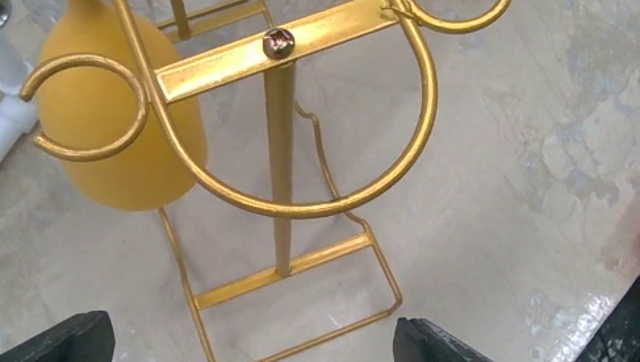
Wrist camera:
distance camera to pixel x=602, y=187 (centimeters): 52.2
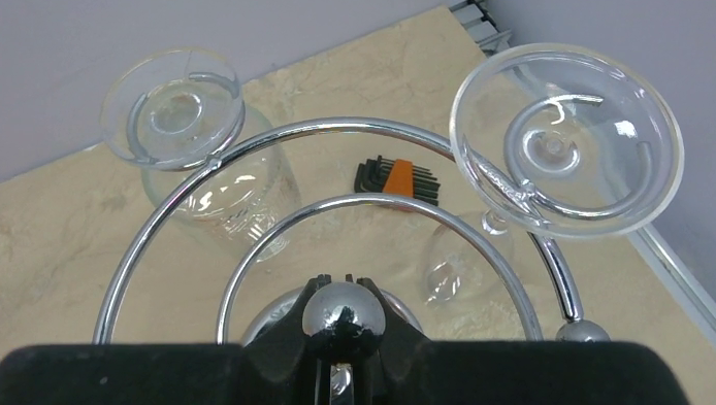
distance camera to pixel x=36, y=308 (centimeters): 37.0
